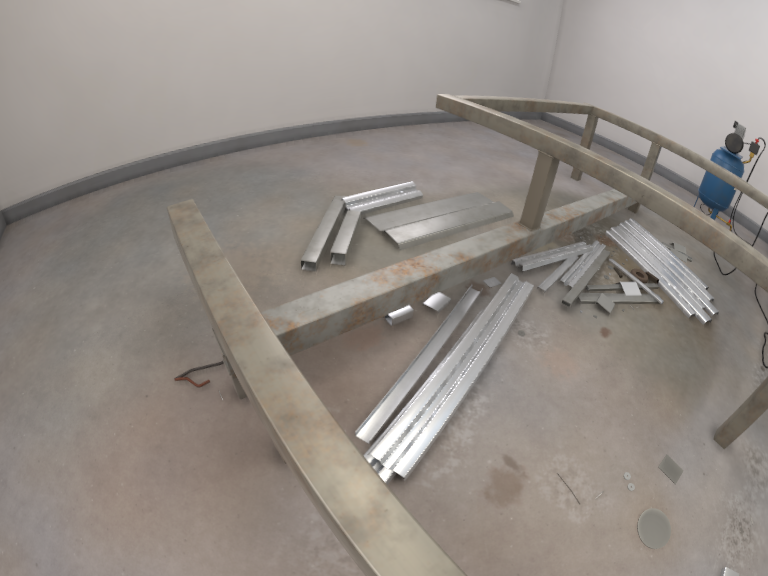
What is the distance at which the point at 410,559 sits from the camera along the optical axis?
14.76 inches

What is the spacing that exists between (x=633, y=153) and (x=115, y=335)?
4.142 m

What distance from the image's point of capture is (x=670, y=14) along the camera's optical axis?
6.891 feet

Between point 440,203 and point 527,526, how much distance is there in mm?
1399

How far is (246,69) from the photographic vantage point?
190.7 centimetres

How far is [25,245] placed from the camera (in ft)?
4.221

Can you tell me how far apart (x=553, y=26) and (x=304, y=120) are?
2898 mm

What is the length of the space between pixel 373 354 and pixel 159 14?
2.041m

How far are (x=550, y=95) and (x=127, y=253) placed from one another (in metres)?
4.166

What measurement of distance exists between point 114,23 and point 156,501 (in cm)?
214.7

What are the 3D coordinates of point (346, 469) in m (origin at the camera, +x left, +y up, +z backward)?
(0.050, -0.241, -0.466)

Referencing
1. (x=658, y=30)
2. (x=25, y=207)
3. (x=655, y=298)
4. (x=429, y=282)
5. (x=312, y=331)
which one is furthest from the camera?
(x=658, y=30)

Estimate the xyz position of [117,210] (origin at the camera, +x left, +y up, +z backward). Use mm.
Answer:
(1330, 387, -1555)

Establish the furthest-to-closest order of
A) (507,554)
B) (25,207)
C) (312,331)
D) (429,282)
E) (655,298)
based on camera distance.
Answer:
(25,207) → (655,298) → (429,282) → (312,331) → (507,554)

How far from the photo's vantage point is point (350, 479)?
0.456 metres

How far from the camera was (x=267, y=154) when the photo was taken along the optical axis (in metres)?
2.147

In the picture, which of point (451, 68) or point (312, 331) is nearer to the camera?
point (312, 331)

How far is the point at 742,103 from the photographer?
1925 mm

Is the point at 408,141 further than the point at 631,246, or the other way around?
the point at 408,141

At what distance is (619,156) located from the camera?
10.139 feet

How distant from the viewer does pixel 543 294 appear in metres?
1.282

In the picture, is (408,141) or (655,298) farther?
(408,141)

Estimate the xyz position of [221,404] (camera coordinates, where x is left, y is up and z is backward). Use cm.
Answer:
(39.8, -28.5, -84.6)
